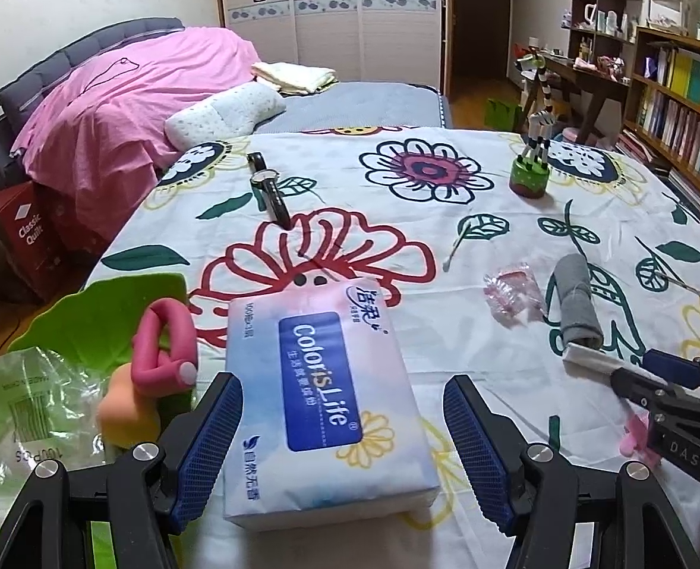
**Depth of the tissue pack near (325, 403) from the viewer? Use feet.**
0.5 ft

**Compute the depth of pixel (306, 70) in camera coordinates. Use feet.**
7.2 ft

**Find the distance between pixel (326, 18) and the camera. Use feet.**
9.6 ft

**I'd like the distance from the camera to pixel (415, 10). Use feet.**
8.9 ft

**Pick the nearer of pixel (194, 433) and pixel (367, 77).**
pixel (194, 433)

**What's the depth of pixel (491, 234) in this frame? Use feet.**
1.0 ft

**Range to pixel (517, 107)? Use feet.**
8.1 ft

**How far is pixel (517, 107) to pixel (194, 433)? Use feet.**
10.3 ft

